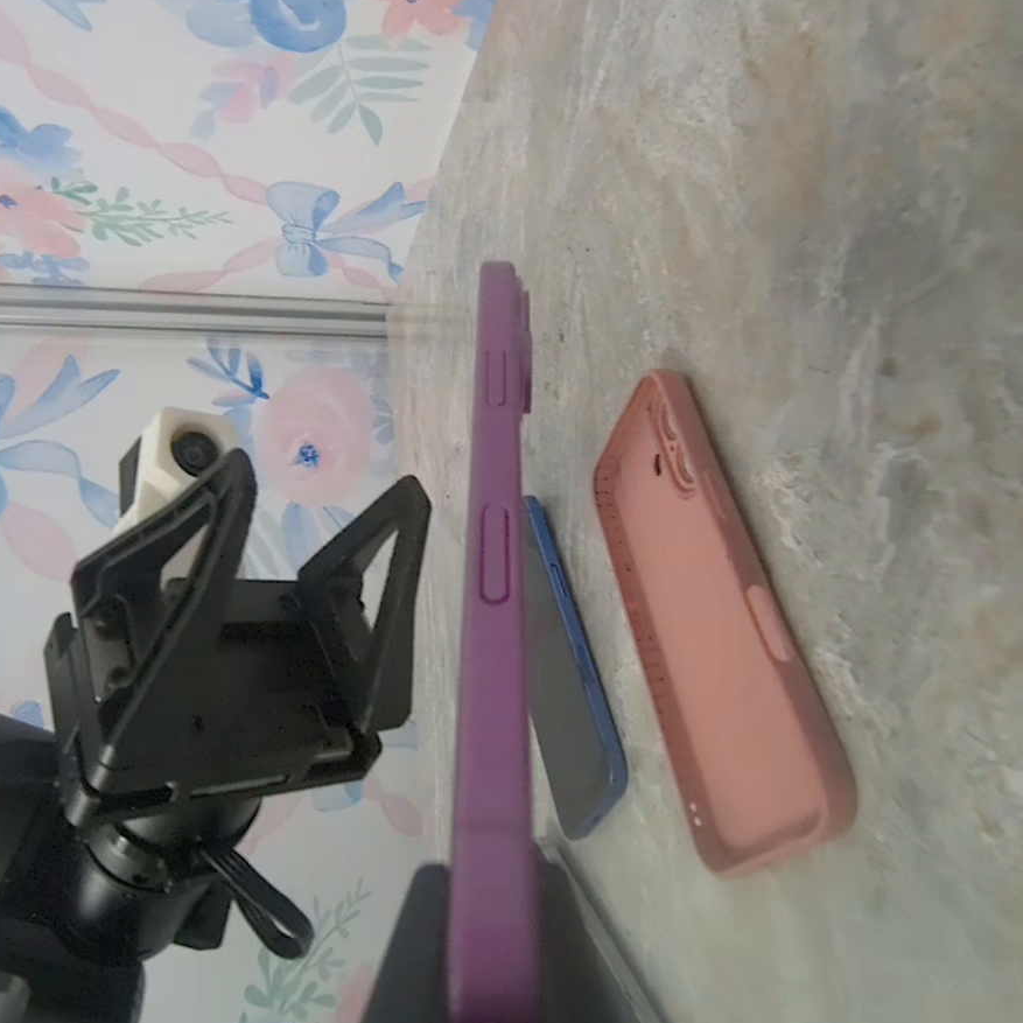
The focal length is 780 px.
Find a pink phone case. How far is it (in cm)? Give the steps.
Pixel: (761, 765)
Edges: (634, 392), (789, 854)
Apparent size = sqrt((789 - 634)^2 + (854 - 392)^2) = 487 px
Actual size ≈ 15.5 cm
Depth = focal length * actual size / apparent size = 780 * 15.5 / 487 = 24.8 cm
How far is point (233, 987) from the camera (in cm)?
65.1
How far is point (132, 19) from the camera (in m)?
0.507
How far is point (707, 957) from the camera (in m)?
0.270
